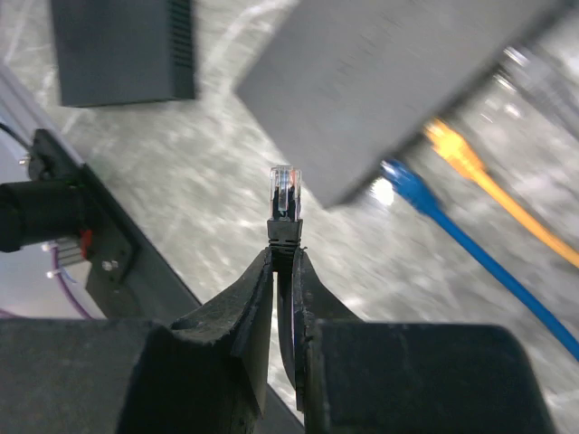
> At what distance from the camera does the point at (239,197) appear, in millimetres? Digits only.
269
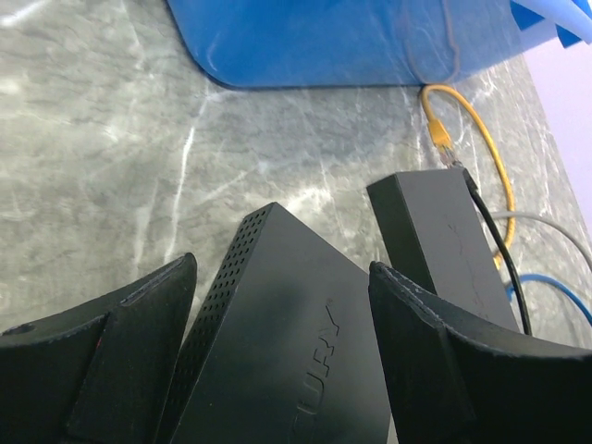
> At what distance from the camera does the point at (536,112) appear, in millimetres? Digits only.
635
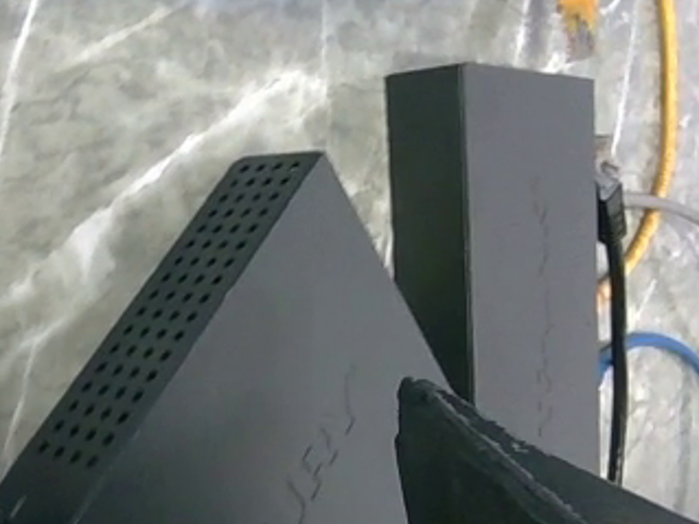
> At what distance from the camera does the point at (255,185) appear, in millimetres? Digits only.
197
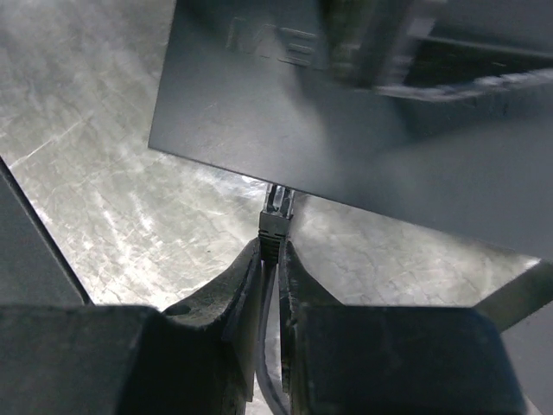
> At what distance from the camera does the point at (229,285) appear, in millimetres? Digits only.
92
